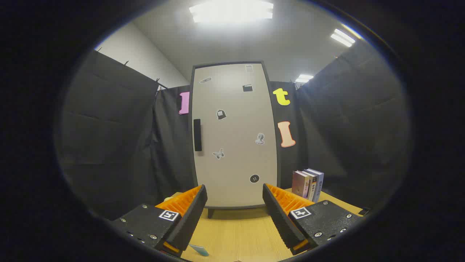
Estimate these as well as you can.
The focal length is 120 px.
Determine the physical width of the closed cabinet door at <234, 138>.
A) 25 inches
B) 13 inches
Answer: B
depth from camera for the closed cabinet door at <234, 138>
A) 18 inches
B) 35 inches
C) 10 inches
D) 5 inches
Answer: A
